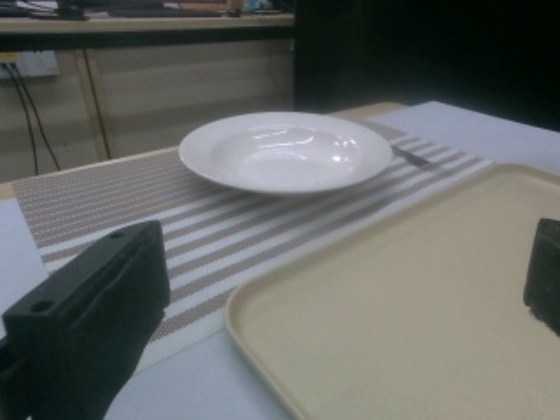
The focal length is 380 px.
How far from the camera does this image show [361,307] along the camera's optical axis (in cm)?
23.4

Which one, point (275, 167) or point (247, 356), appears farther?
point (275, 167)

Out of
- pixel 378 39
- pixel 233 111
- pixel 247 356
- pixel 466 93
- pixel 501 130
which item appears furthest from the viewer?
pixel 233 111

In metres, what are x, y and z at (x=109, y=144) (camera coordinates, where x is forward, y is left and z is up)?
(1.452, 0.630, 0.244)

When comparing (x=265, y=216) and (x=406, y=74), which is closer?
(x=265, y=216)

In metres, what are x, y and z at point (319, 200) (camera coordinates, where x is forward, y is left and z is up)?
(0.357, -0.038, 0.009)

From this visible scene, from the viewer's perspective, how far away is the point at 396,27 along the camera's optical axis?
1.199 meters

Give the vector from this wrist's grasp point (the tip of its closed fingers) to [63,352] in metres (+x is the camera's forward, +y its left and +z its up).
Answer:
(-0.052, 0.051, -0.014)

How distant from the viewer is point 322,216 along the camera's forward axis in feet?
1.093

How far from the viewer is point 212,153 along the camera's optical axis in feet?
1.313

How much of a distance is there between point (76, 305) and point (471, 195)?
1.218ft

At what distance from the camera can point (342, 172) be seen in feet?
1.277

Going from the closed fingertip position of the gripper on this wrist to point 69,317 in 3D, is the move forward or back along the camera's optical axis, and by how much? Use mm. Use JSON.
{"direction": "back", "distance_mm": 50}

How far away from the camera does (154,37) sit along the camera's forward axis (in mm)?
1066

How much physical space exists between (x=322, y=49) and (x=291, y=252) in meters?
1.332

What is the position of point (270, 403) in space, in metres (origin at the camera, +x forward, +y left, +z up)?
(0.185, 0.004, -0.094)

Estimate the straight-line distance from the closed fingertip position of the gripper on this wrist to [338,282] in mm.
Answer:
148

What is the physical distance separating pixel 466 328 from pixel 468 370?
0.031 meters

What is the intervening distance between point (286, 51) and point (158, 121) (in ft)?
2.171

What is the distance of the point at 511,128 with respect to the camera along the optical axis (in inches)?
21.74

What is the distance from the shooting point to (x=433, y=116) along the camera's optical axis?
60.1 cm

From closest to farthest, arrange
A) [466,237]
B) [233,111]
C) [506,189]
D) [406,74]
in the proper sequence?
[466,237] < [506,189] < [406,74] < [233,111]

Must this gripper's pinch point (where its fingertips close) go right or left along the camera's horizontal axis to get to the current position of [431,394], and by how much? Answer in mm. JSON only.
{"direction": "right", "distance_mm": 57}

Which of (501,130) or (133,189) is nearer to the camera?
(133,189)

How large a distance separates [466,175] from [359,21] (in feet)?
3.541

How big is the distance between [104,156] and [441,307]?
1.455 m

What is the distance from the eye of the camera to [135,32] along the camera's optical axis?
1030 mm
